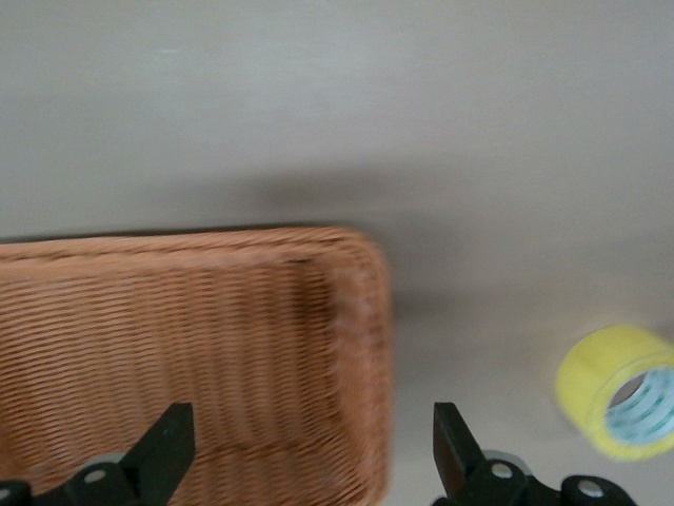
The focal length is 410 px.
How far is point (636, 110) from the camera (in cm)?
31.0
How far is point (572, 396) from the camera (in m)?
0.37
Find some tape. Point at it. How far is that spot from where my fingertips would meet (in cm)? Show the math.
Where the fingertips would meet: pixel (314, 412), depth ≈ 16.4 cm
Tape: pixel (606, 369), depth ≈ 34.3 cm
Forward = object depth − fingertip depth = 34.3 − 16.4 = 17.9 cm
Right of the fingertips ≈ 23.5 cm
Down from the fingertips ≈ 3.2 cm
Distance = √(forward² + right² + down²) = √(17.9² + 23.5² + 3.2²) = 29.7 cm
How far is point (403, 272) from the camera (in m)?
0.33
